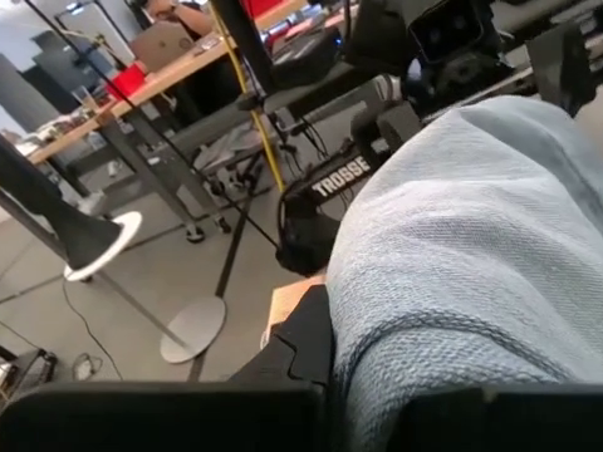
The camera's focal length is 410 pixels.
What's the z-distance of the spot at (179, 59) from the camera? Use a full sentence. The estimated depth of the spot at (179, 59) from the camera is 222 centimetres.
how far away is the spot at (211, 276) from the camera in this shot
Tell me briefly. The depth of the spot at (211, 276) is 241 centimetres.
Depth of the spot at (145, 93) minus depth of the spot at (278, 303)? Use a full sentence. Along the optical axis, the spot at (145, 93) is offset behind the spot at (278, 303) by 127 centimetres.
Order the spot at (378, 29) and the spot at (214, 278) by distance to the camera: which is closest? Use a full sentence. Between the spot at (378, 29) and the spot at (214, 278), the one that comes first in depth is the spot at (378, 29).
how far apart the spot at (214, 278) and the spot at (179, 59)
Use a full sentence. The distance separating the spot at (214, 278) and the spot at (179, 59) is roughly 124 centimetres.
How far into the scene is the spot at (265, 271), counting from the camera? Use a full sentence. Measured from the camera, the spot at (265, 271) is 221 centimetres away.
